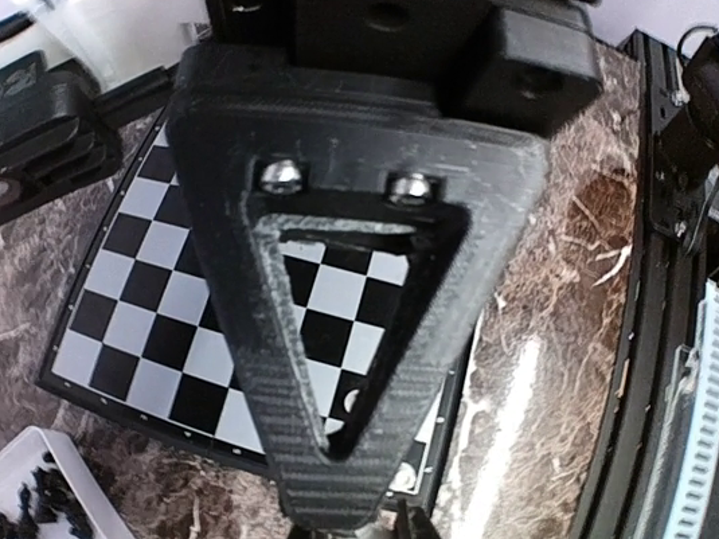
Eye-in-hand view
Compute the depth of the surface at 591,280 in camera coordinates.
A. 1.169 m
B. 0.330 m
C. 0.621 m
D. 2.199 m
B

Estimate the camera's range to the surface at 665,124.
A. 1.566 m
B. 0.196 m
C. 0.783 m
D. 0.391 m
D

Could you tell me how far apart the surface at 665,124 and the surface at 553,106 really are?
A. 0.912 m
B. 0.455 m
B

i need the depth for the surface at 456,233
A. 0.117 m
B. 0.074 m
B

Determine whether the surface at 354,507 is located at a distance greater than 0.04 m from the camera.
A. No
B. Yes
B

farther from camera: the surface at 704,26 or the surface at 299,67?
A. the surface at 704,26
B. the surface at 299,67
A

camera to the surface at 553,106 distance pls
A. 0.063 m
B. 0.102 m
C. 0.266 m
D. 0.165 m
A

